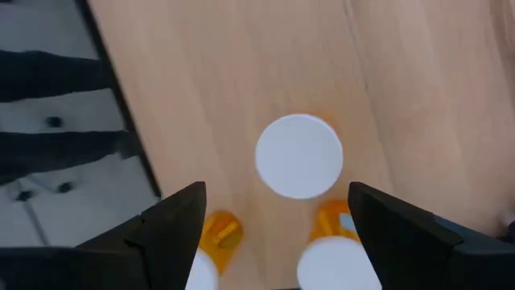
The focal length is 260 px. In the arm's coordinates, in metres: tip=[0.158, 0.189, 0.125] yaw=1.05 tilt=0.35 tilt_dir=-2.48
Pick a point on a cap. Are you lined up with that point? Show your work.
Cap: pixel (299, 156)
Where the gripper would land: (293, 171)
Offset right in the picture ~ 0.003 m
Offset up in the picture ~ 0.007 m
Picture right, in the arm's axes = (cos(yaw), sin(yaw)) = (cos(1.05), sin(1.05)) = (0.498, 0.867)
Picture up, in the arm's axes = (-sin(yaw), cos(yaw)) = (-0.867, 0.498)
Move = offset right * picture right + offset up * picture up = 0.003 * (0.498, 0.867) + 0.007 * (-0.867, 0.498) = (-0.005, 0.006) m
New position = tip + move = (0.158, 0.189) + (-0.005, 0.006) = (0.153, 0.195) m
Distance to move = sqrt((-0.005)**2 + 0.006**2) = 0.008 m
Lined up (within 0.02 m)? 0.008 < 0.02, so yes
